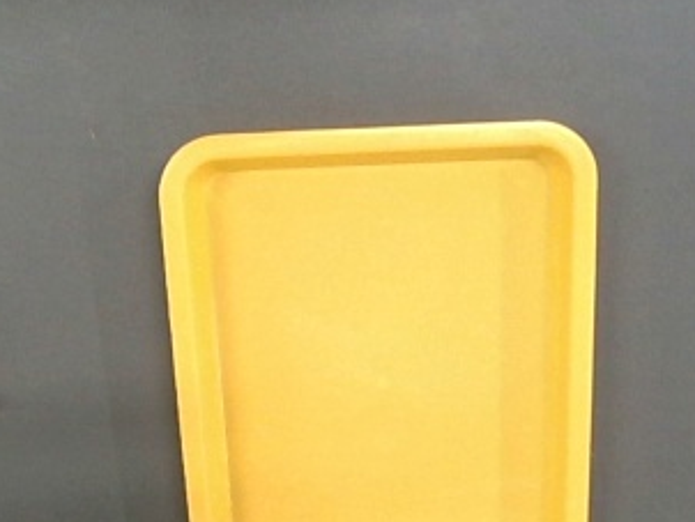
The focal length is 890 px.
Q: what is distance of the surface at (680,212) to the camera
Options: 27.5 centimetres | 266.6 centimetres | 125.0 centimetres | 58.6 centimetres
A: 58.6 centimetres
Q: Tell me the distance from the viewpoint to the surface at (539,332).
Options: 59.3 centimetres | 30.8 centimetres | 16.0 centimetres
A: 59.3 centimetres
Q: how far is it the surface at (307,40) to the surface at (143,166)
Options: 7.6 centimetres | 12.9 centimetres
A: 12.9 centimetres
